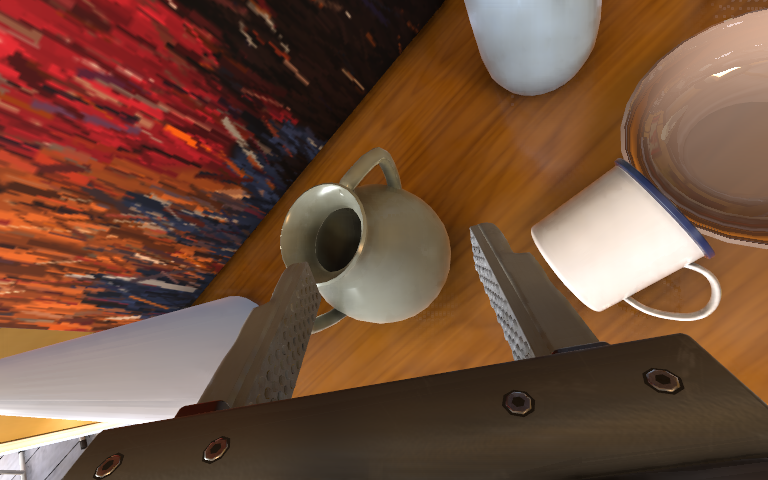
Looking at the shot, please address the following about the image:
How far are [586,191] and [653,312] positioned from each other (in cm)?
9.6

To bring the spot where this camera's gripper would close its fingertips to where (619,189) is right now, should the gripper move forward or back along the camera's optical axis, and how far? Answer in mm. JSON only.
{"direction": "forward", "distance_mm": 83}

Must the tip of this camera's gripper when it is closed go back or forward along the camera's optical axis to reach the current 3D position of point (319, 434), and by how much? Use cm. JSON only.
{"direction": "back", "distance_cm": 9.4}

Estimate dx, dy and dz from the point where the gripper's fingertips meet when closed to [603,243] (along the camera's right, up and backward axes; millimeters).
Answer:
(142, 8, -83)

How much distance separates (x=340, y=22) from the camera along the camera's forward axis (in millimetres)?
386

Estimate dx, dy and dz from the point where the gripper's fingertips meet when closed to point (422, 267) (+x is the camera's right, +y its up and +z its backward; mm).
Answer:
(27, -11, -125)

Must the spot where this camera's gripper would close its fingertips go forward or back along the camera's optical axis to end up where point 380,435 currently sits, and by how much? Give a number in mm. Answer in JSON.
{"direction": "back", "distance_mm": 97}

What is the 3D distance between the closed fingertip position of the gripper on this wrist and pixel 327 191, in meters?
0.13

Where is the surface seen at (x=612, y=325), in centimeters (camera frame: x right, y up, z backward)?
(19.0, -7.1, -29.6)

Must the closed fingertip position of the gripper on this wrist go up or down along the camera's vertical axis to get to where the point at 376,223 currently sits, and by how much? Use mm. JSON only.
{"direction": "up", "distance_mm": 23}

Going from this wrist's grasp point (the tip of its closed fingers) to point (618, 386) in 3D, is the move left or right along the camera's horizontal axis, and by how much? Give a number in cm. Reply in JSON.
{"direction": "right", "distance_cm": 3.2}

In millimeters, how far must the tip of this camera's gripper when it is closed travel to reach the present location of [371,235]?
108

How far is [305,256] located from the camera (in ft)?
0.90

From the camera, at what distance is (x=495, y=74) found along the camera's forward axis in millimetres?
348

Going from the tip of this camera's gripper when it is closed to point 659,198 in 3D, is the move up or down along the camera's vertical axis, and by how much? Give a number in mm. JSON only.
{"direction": "up", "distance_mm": 35}

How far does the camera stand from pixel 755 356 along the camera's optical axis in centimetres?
25.4

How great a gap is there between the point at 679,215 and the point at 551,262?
0.252 ft

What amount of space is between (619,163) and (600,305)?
100 millimetres

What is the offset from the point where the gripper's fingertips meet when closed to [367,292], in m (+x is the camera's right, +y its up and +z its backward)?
(-0.016, -0.030, -0.121)

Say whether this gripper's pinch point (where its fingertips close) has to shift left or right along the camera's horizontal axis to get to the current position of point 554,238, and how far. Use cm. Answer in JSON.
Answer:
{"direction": "right", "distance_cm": 12.0}
